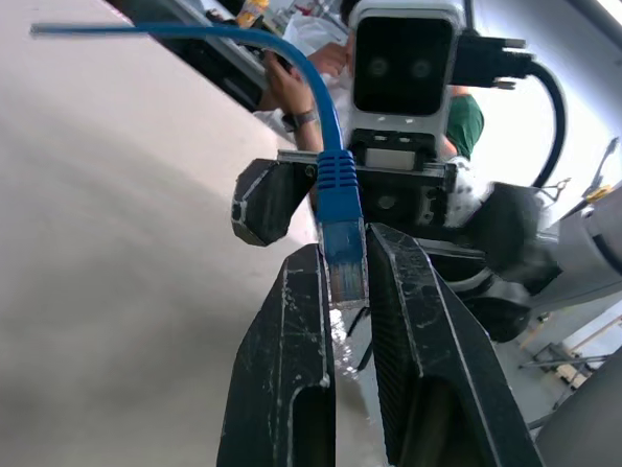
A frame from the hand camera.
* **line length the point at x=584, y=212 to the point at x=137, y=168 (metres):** 0.33
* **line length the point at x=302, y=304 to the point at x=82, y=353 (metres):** 0.13
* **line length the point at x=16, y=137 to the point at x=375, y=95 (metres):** 0.21
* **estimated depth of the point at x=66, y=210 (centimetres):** 22
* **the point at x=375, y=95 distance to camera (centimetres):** 18
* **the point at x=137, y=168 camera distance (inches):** 12
